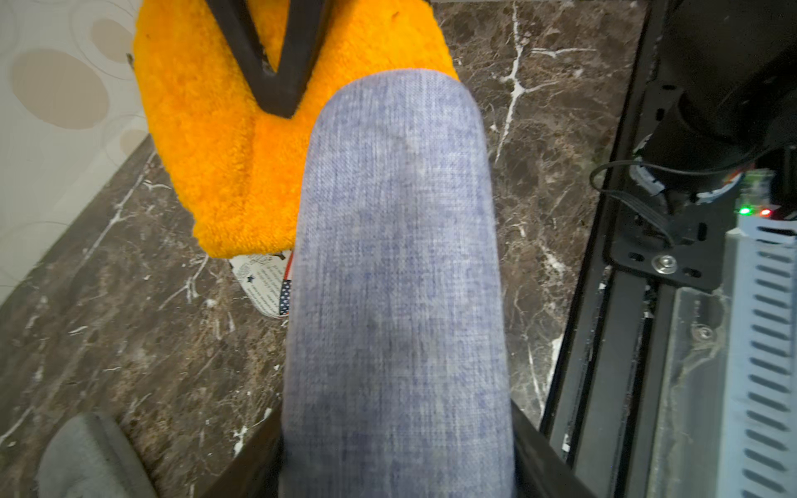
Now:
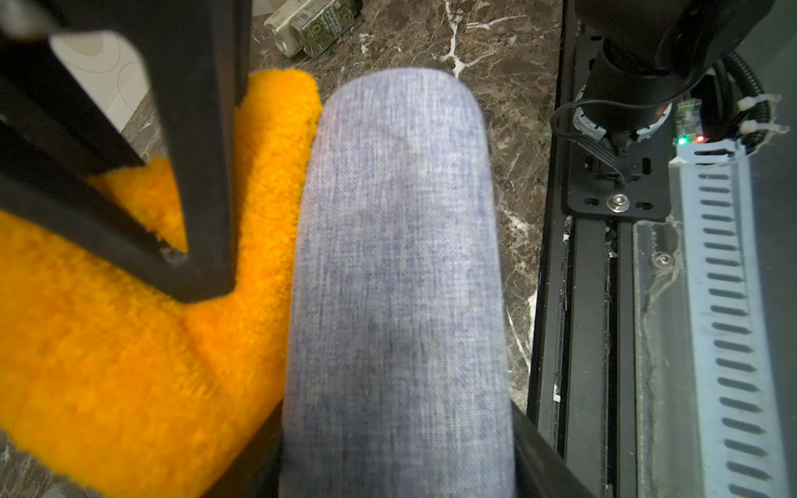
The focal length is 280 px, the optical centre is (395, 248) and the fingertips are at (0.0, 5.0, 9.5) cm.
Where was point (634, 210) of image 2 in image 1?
[680, 275]
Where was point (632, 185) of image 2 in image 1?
[683, 248]
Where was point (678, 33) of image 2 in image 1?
[744, 99]
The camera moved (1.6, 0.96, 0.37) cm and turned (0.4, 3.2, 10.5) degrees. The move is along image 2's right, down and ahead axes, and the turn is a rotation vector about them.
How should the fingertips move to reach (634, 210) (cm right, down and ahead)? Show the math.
In image 1: (680, 275)
Lens distortion: small, but non-square pixels can throw off triangulation
Depth ≈ 21.8 cm
Right of the camera ≈ 18.7 cm
Down from the camera ≈ -2.8 cm
From the fingertips = (right, down, depth) - fingertips = (18.7, -2.8, 21.8) - (0.0, 5.0, 9.5) = (18.7, -7.8, 12.3) cm
Is that point where the fingertips would close? no
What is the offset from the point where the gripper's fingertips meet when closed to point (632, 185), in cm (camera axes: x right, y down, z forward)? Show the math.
In image 1: (683, 248)
Lens distortion: small, but non-square pixels can throw off triangulation
Depth ≈ 22.3 cm
Right of the camera ≈ 19.0 cm
Down from the camera ≈ -4.7 cm
From the fingertips = (right, down, depth) - fingertips = (19.0, -4.7, 22.3) - (0.0, 5.0, 9.5) = (19.0, -9.7, 12.8) cm
Is that point where the fingertips would close? no
